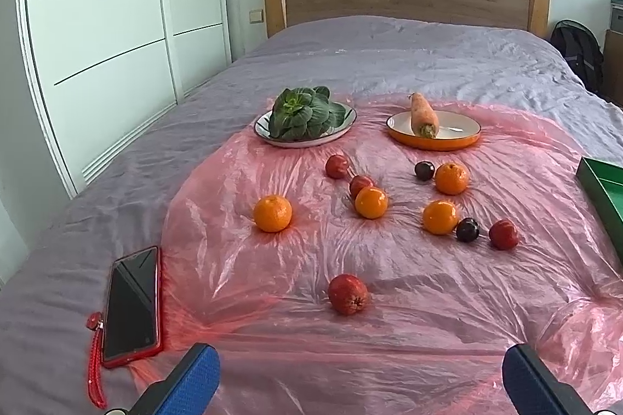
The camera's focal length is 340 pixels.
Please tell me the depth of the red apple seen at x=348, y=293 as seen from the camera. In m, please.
0.286 m
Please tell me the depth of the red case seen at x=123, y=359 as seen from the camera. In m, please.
0.252 m
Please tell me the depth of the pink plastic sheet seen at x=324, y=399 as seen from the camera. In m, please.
0.228 m
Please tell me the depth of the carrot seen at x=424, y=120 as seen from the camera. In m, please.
0.522 m
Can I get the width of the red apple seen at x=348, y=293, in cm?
3.3 cm
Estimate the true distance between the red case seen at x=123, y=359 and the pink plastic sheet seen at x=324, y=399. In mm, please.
200 mm
